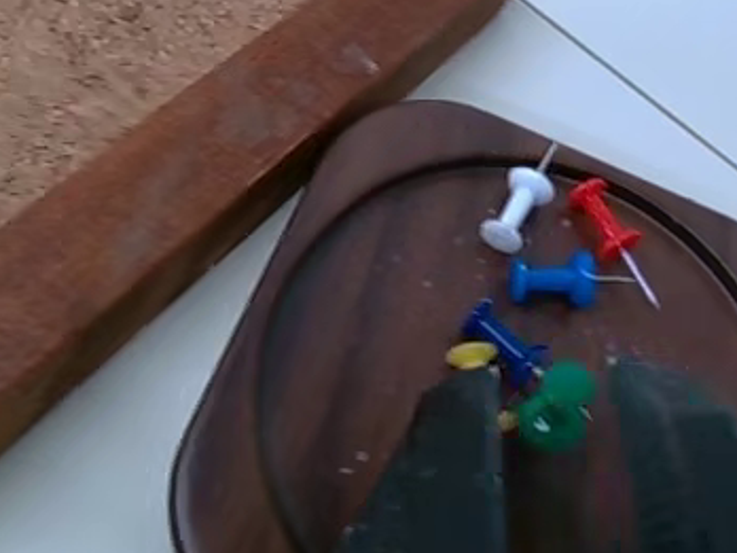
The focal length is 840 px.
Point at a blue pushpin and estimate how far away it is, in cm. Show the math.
Pixel: (519, 357)
Endpoints: (473, 310), (537, 374)
Size in pixels = √((537 - 473)² + (374 - 310)²) = 91 px
True size ≈ 1.3 cm
Depth = focal length × true size / size in pixels = 840 × 1.3 / 91 = 12.0 cm
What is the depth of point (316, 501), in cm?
10.8
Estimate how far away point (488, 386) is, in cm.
9.0
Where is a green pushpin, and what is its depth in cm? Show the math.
Pixel: (553, 414)
Endpoints: (544, 450), (564, 361)
Size in pixels = √((564 - 544)² + (450 - 361)²) = 91 px
True size ≈ 1.3 cm
Depth = focal length × true size / size in pixels = 840 × 1.3 / 91 = 12.0 cm
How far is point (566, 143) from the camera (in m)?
0.16
